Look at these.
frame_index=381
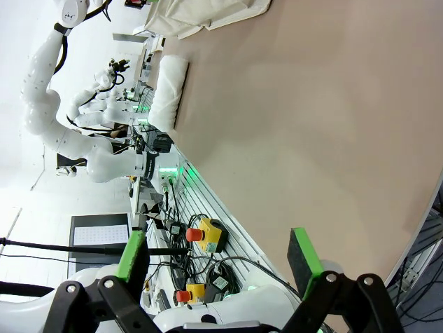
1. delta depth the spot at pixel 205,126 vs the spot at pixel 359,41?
My estimate is 31.9 cm.
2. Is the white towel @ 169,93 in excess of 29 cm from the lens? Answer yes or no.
Yes.
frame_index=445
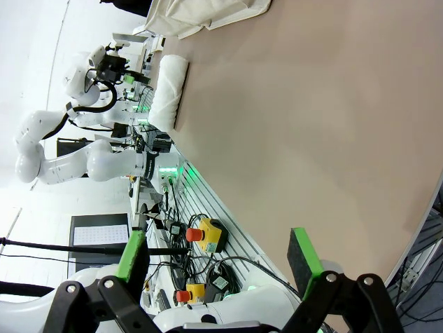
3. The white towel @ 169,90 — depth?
The depth is 67.0 cm.
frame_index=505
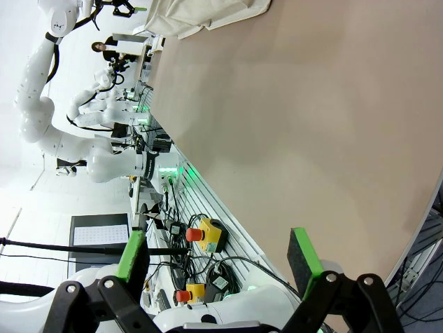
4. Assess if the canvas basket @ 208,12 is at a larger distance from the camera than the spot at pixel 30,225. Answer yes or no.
No.
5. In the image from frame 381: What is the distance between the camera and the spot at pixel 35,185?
The depth is 389.3 cm.
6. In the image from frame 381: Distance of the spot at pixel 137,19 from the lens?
Roughly 499.0 cm.
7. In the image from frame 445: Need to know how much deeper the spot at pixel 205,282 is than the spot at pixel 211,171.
Around 27.9 cm, I think.
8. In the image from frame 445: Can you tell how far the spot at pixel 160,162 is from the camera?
About 106.7 cm.
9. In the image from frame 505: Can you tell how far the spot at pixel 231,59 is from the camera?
It's about 44.8 cm away.
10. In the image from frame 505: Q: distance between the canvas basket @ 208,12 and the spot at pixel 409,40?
Around 37.2 cm, point to point.
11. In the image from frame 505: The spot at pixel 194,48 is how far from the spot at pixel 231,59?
Straight line: 27.4 cm.
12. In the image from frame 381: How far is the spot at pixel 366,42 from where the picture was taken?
19.4 cm or so.
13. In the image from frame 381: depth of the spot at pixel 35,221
Maybe 311.1 cm.
